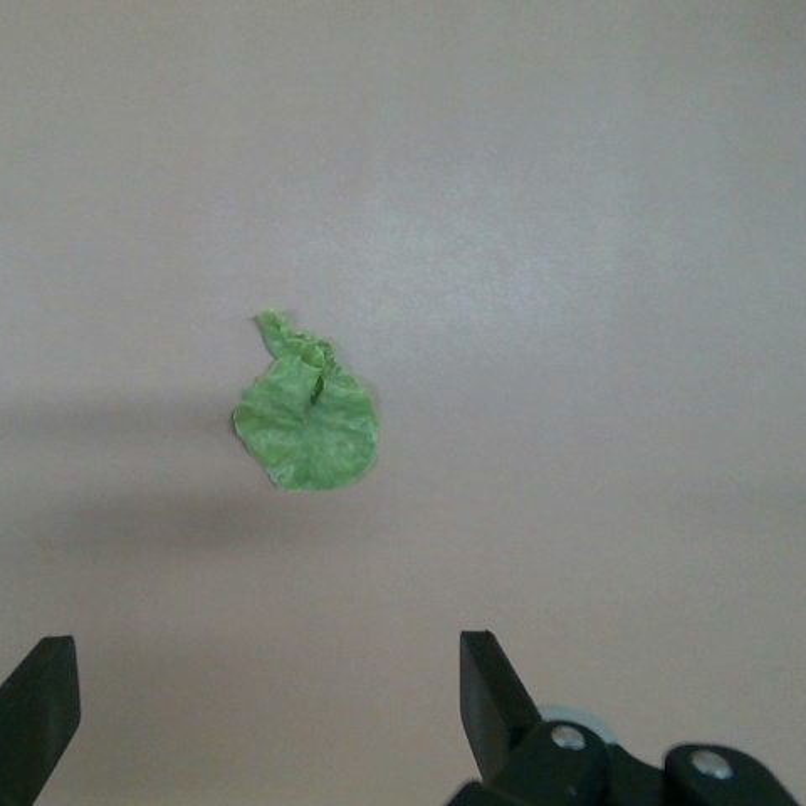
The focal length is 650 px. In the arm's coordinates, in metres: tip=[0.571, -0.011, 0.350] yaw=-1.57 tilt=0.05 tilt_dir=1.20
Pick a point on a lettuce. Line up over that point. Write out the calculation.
Lettuce: pixel (313, 429)
Where the gripper would land: (317, 437)
Offset right in the image ≈ -0.004 m
Offset up in the image ≈ 0.007 m
Image right, in the arm's axes = (cos(yaw), sin(yaw)) = (cos(-1.57), sin(-1.57)) = (0.001, -1.000)
Image up, in the arm's axes = (-sin(yaw), cos(yaw)) = (1.000, 0.001)
Move = offset right × image right + offset up × image up = -0.004 × (0.001, -1.000) + 0.007 × (1.000, 0.001) = (0.007, 0.004) m
Goal = tip + move = (0.571, -0.011) + (0.007, 0.004) = (0.578, -0.007) m
Length of the move = √(0.007² + 0.004²) = 0.008 m
Lined up already (within 0.02 m)? 0.008 < 0.02, so yes
